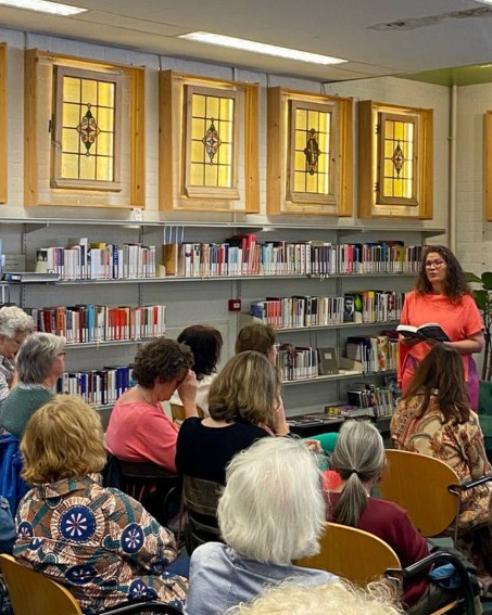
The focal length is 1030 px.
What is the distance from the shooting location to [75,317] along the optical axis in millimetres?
7468

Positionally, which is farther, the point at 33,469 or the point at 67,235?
the point at 67,235

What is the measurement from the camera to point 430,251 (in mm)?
6904

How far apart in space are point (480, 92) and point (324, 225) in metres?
2.51

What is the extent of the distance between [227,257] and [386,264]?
2.21 m

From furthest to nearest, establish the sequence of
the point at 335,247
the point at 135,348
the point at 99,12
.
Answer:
the point at 335,247 > the point at 135,348 > the point at 99,12

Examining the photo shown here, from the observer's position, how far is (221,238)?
8957 mm

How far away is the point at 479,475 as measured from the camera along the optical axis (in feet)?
16.5

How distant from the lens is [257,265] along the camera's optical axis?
8.92 meters

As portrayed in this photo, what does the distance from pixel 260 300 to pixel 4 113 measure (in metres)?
3.11

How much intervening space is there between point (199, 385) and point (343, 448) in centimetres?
198

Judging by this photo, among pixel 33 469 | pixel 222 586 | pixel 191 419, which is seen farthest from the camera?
pixel 191 419

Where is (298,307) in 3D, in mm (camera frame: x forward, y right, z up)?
(9352, 474, 0)

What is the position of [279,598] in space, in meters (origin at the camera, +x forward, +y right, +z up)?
(1.52, 0.05, -0.43)

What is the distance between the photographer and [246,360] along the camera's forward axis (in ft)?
14.3

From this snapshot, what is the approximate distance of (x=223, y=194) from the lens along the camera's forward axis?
8.62 meters

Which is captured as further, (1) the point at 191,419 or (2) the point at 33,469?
(1) the point at 191,419

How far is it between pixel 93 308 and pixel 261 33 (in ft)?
7.71

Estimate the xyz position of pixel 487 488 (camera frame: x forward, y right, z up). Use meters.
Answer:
(5.01, 1.17, -0.88)

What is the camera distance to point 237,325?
909 centimetres

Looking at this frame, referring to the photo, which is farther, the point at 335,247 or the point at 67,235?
the point at 335,247

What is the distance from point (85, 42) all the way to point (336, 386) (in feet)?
13.7

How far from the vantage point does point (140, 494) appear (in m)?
4.77
